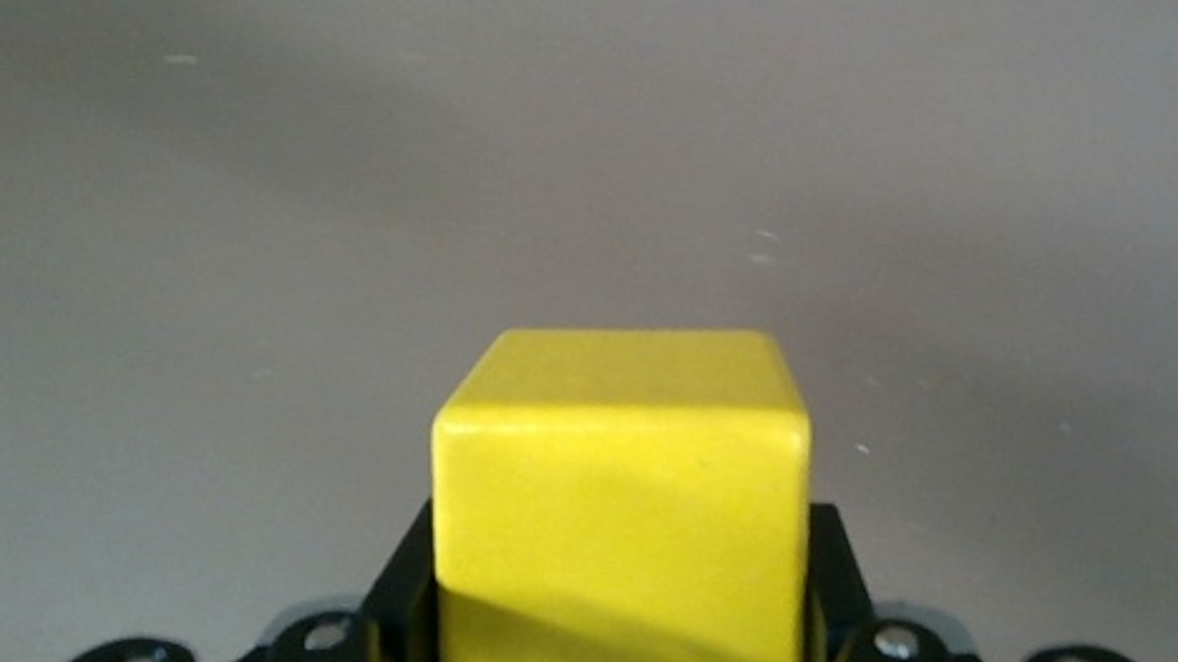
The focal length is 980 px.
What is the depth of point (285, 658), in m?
0.110
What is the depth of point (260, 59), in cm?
40.9
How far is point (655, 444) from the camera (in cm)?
13.1
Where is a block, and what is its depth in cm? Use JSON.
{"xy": [622, 471], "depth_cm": 13.1}
